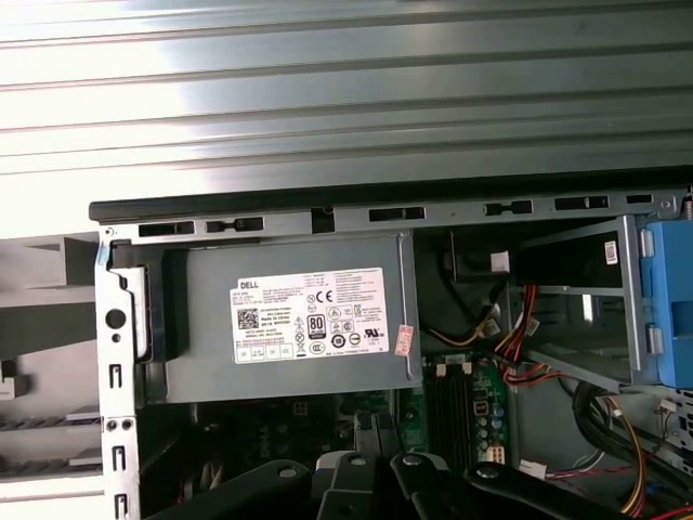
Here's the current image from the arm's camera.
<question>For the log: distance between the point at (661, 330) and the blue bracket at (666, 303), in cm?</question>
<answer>1.4 centimeters</answer>
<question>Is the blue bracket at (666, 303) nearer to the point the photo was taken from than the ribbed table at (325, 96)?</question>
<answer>yes</answer>
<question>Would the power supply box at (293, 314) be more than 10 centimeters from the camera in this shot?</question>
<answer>yes</answer>
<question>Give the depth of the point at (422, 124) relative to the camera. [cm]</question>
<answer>38.3 centimeters</answer>
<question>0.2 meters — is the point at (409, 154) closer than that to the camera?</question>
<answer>no</answer>
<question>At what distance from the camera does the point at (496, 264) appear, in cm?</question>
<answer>22.2 centimeters</answer>
